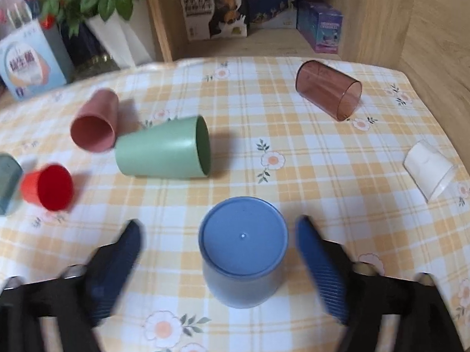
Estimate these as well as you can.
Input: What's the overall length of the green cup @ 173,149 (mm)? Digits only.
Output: 115
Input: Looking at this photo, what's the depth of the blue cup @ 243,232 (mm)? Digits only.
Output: 134
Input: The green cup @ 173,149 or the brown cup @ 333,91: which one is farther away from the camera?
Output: brown cup
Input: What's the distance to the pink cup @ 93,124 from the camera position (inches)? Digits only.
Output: 13
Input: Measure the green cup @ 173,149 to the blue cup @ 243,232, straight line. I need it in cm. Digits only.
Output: 14
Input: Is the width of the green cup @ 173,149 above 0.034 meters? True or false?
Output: true
